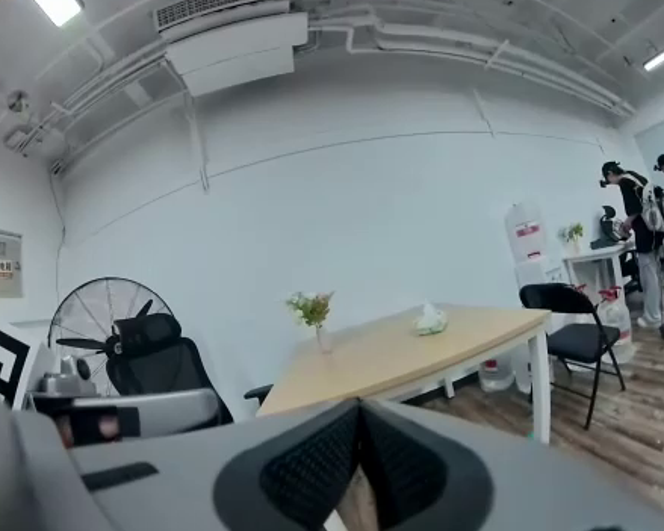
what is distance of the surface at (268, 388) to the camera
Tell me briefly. The depth is 1.09 m.
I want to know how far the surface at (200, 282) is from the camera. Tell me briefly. Estimated at 1.59 m.
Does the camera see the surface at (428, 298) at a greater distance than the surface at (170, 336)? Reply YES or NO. YES
